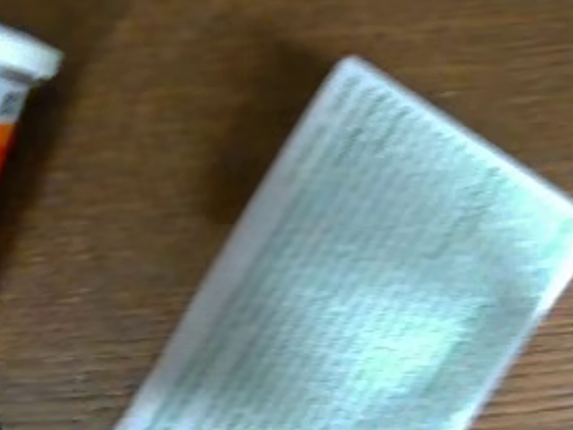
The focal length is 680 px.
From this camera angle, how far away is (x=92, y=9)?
14.0 centimetres

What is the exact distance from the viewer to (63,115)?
0.142m

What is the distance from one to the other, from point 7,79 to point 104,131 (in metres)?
0.026

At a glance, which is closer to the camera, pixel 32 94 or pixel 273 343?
pixel 273 343

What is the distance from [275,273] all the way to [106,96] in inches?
2.24

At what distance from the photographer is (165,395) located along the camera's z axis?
11.4cm

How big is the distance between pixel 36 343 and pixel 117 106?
52mm

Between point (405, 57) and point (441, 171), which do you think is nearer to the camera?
point (441, 171)

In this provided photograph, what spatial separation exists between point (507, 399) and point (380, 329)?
0.044 meters

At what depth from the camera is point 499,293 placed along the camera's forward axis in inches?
4.29

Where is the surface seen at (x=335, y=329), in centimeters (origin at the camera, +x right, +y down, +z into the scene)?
(0.8, 1.9, 11.1)

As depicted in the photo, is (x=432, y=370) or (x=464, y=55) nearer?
(x=432, y=370)

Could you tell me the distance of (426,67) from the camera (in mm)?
134

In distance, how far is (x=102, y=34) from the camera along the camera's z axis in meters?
0.140

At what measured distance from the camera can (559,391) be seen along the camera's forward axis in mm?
136

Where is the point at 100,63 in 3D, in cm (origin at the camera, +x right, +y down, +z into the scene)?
(-3.8, -3.1, 14.0)

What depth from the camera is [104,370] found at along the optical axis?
0.145m

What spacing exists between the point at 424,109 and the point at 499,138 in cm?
3.3

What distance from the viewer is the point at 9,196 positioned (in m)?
0.144

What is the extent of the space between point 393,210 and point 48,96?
7.7cm

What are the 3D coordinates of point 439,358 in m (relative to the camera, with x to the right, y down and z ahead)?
(0.025, 0.024, 0.111)
